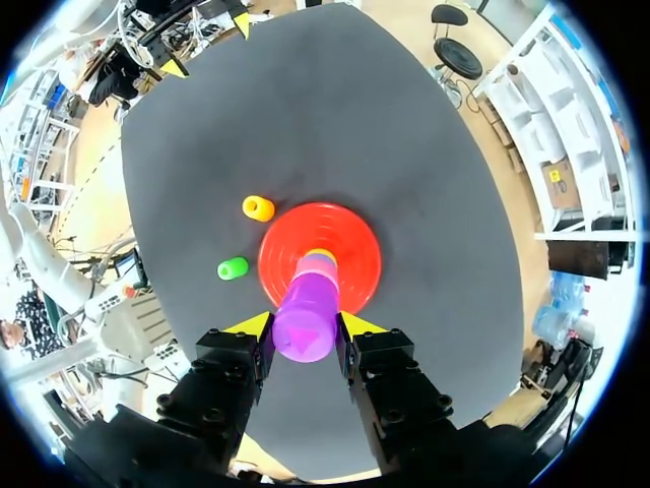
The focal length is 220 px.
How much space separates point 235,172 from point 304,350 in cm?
30.0

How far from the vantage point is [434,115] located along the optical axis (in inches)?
11.08

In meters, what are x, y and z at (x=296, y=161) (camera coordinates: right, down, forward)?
(-0.025, -0.113, 0.305)

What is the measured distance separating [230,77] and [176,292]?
425 millimetres

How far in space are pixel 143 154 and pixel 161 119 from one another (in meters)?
0.086

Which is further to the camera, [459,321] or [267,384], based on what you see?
[267,384]

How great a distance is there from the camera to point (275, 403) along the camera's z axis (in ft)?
1.011

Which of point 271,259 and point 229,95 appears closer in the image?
point 271,259

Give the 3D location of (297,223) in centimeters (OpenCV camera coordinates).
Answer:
(-2.1, -1.9, 28.1)

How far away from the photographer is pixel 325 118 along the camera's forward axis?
300 mm

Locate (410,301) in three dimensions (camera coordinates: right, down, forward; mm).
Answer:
(147, 96, 290)

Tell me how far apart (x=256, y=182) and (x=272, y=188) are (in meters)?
0.028

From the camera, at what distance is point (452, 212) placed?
0.283 meters

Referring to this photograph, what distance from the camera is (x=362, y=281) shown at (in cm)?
27.3

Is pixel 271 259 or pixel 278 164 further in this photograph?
pixel 278 164

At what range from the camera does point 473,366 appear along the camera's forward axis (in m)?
0.273

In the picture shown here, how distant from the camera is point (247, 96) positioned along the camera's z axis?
312mm

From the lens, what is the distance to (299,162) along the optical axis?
30.4 cm

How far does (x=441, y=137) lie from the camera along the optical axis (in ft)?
0.924

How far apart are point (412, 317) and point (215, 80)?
1.857 feet

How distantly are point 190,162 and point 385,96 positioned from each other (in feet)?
1.171
